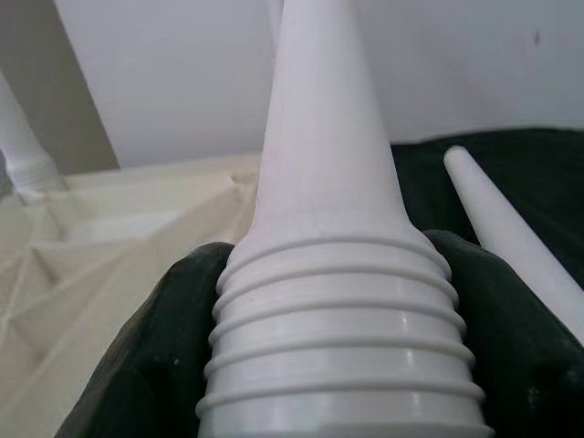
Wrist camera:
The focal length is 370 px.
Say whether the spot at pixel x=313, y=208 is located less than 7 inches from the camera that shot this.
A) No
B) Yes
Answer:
B
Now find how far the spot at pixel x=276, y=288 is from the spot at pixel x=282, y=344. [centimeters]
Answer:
0.9 centimeters.
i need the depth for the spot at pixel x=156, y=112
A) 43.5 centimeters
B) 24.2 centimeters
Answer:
A
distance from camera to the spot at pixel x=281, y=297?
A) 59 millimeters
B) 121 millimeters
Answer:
A
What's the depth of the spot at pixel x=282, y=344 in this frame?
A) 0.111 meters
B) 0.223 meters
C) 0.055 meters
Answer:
C
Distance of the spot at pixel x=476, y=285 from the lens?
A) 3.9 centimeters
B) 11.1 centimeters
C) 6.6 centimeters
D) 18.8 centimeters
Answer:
C
